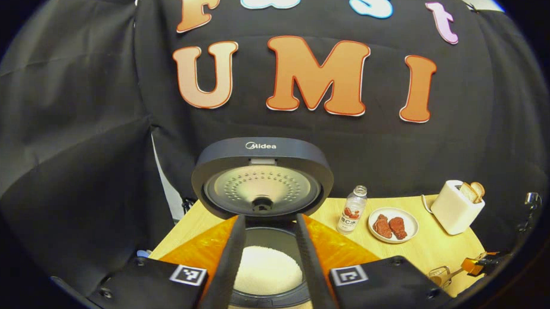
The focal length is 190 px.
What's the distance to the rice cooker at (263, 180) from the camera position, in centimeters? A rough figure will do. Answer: I'd estimate 30 cm.
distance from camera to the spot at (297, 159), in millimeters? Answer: 232 mm.
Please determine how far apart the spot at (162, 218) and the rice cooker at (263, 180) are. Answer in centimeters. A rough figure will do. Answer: Somewhere around 111 cm.
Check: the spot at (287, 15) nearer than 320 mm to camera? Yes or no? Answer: no
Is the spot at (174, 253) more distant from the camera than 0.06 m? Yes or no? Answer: yes
